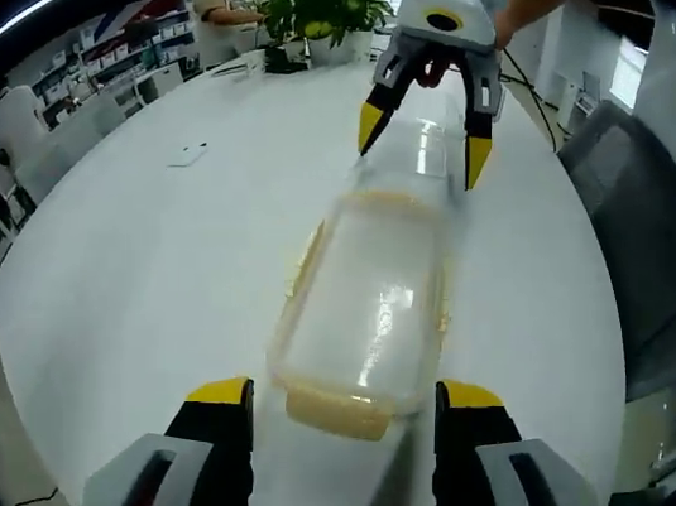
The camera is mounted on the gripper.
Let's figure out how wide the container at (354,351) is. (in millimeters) It's about 114 mm across.
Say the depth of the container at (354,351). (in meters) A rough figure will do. Approximately 0.17 m.
